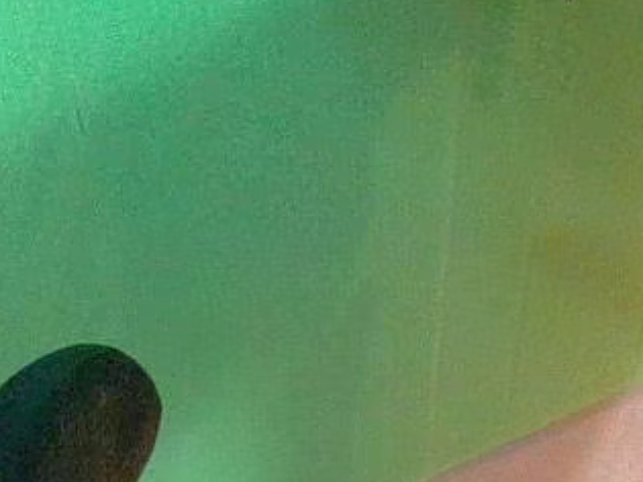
Question: I'm trying to figure out how much farther back pixel x=294, y=431 is than pixel x=188, y=64. Any idea?
Answer: 3.4 inches

Question: I'm trying to figure out how much farther back pixel x=368, y=362 is than pixel x=294, y=13. Any idea?
Answer: 3.2 inches

Question: I'm trying to figure out how much farther back pixel x=529, y=215 is than pixel x=121, y=154. Any idea?
Answer: 3.6 inches

Question: What distance is there between pixel x=188, y=64 and pixel x=368, y=362?
Answer: 5.5 inches

Question: Give me the depth of pixel x=215, y=111.
Answer: 9.2 inches

Question: How far does pixel x=294, y=13 sit from pixel x=121, y=154?
Answer: 2.4 inches

Question: How far are pixel x=215, y=111 and pixel x=529, y=215 from each other?
Answer: 5.5 inches

